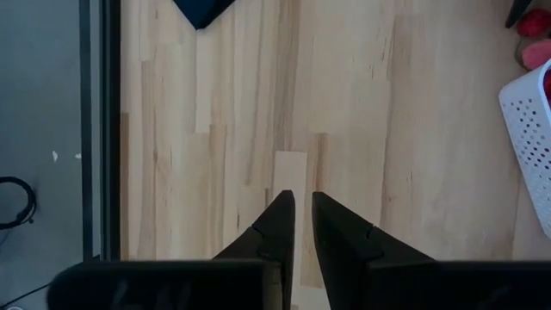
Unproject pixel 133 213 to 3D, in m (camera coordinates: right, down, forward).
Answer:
(-0.224, 0.086, 0.429)

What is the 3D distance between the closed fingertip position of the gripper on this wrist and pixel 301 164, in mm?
250

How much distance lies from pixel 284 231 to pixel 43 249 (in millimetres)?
2051

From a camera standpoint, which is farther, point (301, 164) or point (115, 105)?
point (115, 105)

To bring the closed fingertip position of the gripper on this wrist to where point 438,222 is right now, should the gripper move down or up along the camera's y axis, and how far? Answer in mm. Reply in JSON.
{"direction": "down", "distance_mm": 56}

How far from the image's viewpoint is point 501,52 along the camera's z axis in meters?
0.295

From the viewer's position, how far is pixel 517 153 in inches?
11.19

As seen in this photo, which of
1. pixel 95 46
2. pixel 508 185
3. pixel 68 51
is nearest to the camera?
pixel 508 185

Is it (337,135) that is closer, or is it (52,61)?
(337,135)

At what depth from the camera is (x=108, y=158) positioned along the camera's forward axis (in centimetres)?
41.6

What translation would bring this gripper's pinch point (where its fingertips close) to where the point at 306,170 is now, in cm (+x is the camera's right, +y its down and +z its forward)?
(2.7, -0.2, 24.8)

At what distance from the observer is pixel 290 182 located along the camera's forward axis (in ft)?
1.193

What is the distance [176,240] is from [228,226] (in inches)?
3.51

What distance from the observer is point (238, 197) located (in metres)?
0.383

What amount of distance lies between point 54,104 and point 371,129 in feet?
5.784

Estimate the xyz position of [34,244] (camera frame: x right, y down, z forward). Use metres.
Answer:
(-1.383, 0.497, 1.571)

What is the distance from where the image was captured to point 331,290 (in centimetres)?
8.4

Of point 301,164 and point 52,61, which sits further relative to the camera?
point 52,61

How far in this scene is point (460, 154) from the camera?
0.311 meters

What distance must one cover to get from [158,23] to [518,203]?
0.508m

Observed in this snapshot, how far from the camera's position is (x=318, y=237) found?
0.314 ft

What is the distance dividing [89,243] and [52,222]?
147.2 centimetres

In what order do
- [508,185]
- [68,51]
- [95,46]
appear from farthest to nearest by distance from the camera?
[68,51] > [95,46] > [508,185]

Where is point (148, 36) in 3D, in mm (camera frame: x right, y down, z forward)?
(-189, -178, 406)

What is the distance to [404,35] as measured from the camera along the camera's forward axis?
0.319 m

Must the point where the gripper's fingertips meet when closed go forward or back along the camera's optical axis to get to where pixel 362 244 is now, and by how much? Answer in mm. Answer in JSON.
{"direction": "back", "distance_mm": 44}

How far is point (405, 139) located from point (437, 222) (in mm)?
103
